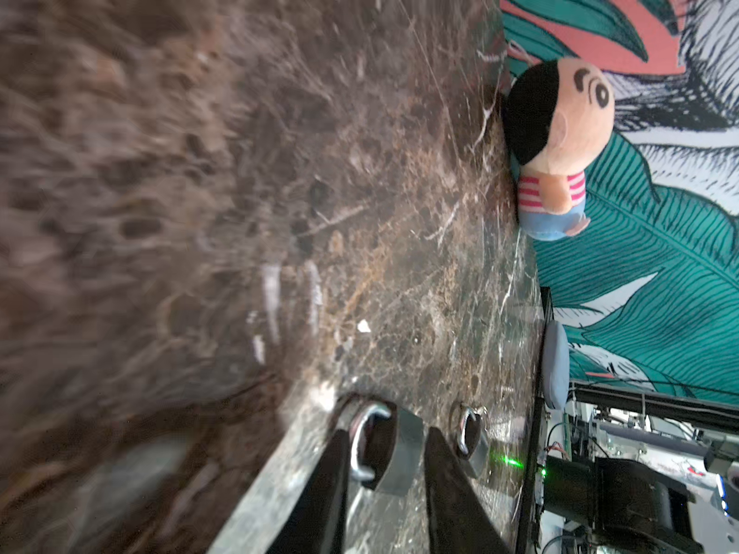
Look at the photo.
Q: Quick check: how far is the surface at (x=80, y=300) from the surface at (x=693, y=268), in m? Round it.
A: ~0.67m
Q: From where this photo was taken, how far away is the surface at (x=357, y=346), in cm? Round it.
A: ~13cm
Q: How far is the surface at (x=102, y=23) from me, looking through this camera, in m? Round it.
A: ~0.06m
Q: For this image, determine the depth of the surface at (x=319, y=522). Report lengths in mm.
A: ~64mm
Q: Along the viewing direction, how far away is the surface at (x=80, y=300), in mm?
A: ~63mm
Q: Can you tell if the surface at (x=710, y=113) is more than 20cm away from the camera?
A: yes
